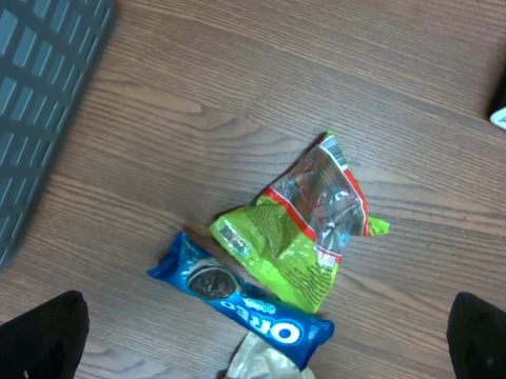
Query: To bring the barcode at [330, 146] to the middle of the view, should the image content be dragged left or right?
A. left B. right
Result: A
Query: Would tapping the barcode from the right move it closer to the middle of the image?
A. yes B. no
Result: A
